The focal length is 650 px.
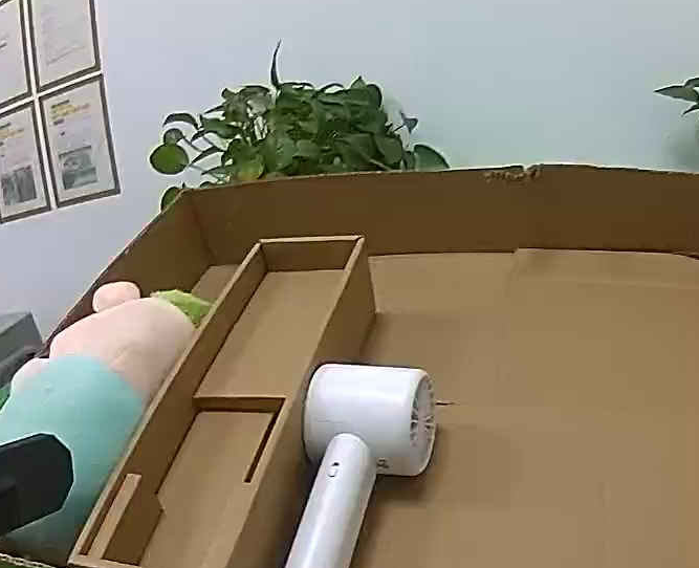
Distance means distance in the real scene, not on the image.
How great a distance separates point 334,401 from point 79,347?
0.15 metres

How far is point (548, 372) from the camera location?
0.37m

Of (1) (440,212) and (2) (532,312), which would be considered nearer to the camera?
(2) (532,312)

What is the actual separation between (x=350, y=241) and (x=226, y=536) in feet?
0.76

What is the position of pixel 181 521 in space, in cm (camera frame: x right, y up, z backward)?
(-8.6, -11.4, -29.5)

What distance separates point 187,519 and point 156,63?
4.510ft

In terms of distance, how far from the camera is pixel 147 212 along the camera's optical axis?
61.52 inches

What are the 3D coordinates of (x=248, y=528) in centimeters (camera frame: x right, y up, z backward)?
(-4.4, -10.0, -25.2)

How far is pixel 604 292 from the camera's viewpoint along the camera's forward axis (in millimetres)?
423

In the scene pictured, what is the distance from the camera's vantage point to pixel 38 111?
1.58 meters

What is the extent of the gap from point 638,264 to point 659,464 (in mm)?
192

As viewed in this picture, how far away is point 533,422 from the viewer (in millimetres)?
339

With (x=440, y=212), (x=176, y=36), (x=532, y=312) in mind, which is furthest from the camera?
(x=176, y=36)

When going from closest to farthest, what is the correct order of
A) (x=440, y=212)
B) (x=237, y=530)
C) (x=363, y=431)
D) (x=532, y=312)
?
1. (x=237, y=530)
2. (x=363, y=431)
3. (x=532, y=312)
4. (x=440, y=212)

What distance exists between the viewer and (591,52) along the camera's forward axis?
1142 millimetres

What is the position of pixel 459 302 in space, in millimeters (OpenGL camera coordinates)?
(77, -12, -449)

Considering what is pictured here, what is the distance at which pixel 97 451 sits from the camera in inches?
11.58

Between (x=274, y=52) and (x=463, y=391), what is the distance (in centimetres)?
115.8

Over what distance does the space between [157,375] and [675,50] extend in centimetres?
115.7

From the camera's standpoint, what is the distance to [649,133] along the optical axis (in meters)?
1.15

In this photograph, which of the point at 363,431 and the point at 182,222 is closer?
the point at 363,431

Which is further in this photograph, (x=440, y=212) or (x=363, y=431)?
(x=440, y=212)

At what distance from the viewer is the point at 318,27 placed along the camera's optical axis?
1303 mm
